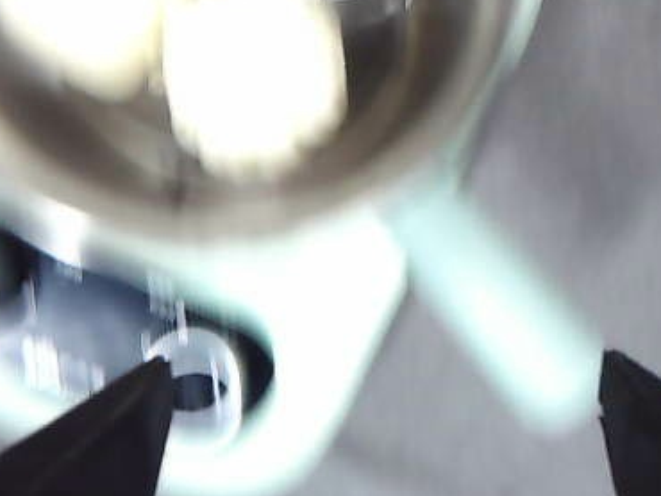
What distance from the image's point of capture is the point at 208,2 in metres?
0.216

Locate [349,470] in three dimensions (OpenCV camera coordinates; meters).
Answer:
(0.008, 0.095, 0.353)

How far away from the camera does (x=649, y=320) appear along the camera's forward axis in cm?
34.8

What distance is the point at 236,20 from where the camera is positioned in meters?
0.213

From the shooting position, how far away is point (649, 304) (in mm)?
347

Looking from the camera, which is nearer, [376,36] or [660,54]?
[376,36]

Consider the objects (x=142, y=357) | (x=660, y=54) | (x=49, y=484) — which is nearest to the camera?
(x=49, y=484)

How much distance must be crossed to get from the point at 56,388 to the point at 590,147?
230mm

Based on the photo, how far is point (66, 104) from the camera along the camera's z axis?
225 mm

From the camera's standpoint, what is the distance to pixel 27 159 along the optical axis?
20.6 cm

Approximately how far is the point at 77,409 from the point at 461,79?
12.9 centimetres

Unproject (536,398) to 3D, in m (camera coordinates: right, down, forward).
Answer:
(0.059, 0.043, 0.231)

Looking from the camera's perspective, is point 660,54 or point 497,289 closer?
point 497,289

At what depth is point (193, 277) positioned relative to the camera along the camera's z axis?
0.286m

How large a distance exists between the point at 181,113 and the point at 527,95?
6.72 inches

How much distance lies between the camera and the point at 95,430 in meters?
0.100

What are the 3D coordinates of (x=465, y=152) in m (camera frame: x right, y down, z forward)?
(0.057, -0.041, 0.338)

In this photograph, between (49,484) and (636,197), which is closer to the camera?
(49,484)

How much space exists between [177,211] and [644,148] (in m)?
0.220

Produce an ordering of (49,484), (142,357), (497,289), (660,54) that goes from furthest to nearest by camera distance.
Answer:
1. (660,54)
2. (142,357)
3. (497,289)
4. (49,484)

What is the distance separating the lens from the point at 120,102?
232mm

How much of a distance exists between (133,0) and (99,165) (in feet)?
0.147

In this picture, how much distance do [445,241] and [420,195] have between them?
0.59 inches
